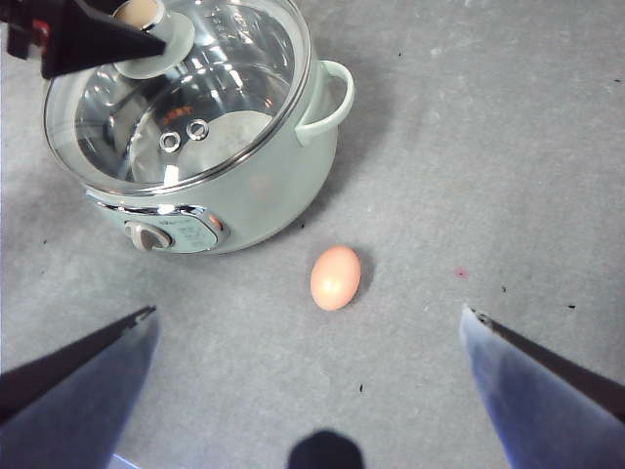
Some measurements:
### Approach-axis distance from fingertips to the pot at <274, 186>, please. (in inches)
9.5

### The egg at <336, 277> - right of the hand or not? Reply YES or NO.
YES.

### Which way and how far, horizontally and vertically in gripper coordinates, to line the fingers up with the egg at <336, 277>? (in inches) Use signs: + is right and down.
[0.6, 3.9]

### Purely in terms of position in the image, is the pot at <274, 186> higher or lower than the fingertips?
Higher.

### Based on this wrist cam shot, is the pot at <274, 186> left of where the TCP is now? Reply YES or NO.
YES.

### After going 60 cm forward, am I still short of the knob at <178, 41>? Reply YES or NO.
NO.

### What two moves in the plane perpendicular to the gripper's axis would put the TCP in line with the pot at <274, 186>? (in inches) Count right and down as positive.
[-1.5, 0.9]

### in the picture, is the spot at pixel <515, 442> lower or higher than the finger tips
Lower.

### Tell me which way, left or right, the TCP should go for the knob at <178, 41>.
left

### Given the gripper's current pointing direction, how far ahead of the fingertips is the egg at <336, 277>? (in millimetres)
223

